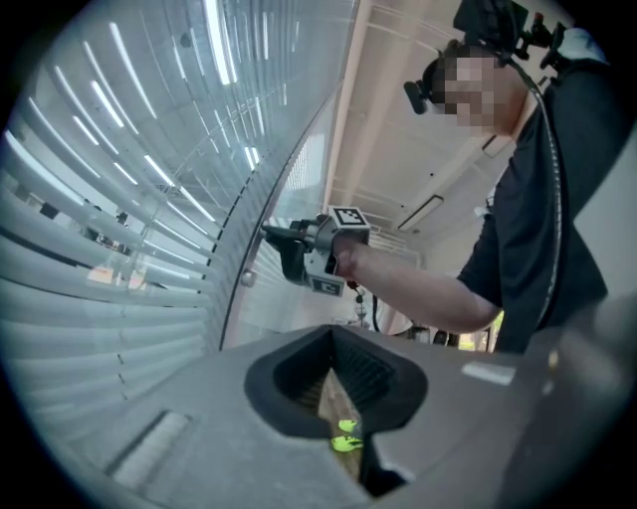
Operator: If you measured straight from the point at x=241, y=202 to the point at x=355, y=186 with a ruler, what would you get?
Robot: Approximately 3.42 m.
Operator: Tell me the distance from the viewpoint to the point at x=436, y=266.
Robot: Approximately 3.62 m.
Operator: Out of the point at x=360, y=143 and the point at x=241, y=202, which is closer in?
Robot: The point at x=241, y=202.
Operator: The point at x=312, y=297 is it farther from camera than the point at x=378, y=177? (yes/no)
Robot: Yes.
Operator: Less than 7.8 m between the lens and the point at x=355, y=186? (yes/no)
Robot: Yes.
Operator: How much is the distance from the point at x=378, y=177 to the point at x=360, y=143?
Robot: Approximately 0.87 m.
